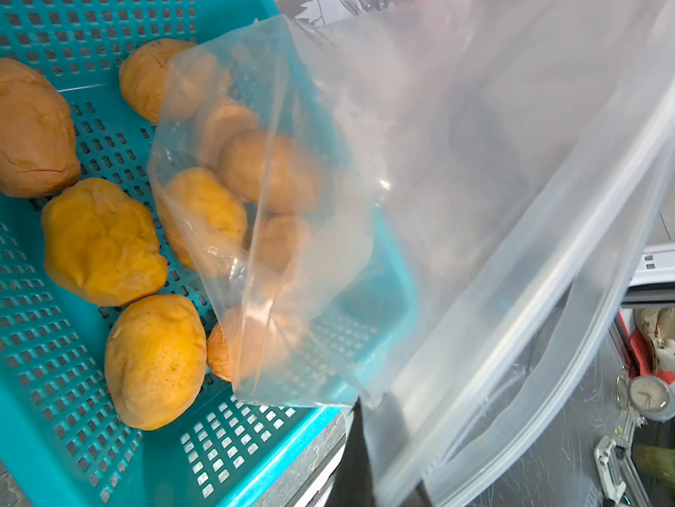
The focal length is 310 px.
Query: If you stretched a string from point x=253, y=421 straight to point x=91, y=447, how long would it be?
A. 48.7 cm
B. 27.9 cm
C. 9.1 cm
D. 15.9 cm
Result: C
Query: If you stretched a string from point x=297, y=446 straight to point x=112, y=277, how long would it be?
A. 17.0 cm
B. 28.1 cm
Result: A
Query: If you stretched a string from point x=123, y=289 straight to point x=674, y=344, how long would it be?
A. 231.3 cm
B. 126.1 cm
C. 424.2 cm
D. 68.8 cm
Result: B
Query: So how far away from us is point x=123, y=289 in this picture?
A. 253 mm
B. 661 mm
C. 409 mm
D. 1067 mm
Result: A
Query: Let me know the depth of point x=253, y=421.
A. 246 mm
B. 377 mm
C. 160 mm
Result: A
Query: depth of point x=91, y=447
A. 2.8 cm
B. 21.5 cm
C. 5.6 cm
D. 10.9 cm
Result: B
